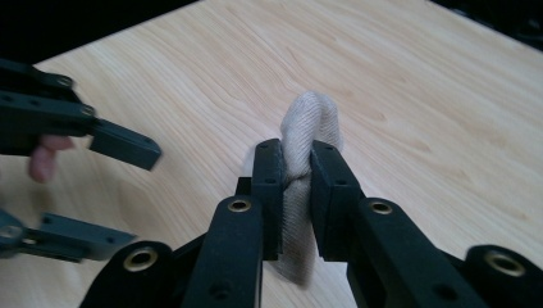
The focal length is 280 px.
> camera to pixel column 300, row 51 distance pls
In centimetres, please. Just the number.
32.5
> Would pixel column 39, row 107 be more than 20 centimetres from the camera in this shot? (Y/N)
N
> i need the depth for pixel column 67, row 295
In centimetres, please. Just the number.
18.0
